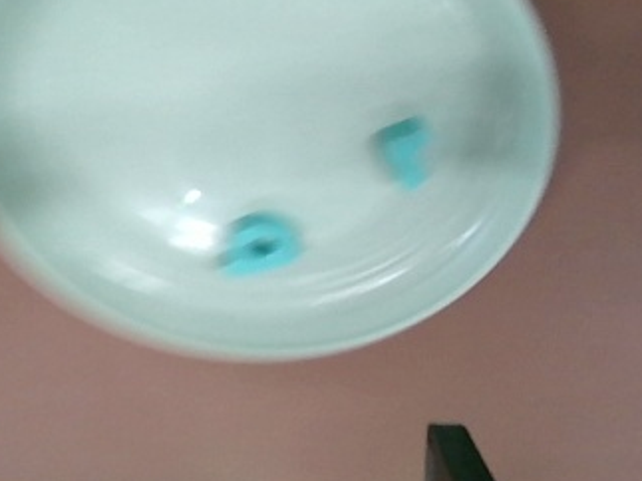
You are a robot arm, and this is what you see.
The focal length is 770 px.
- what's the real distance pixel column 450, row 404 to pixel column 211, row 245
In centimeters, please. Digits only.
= 15.3
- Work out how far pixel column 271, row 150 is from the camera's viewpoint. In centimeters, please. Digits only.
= 28.1
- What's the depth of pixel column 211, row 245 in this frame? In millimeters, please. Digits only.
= 311
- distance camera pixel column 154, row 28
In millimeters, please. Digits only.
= 247
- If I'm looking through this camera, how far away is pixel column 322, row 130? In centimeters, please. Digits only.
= 27.6
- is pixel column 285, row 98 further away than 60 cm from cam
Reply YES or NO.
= NO.
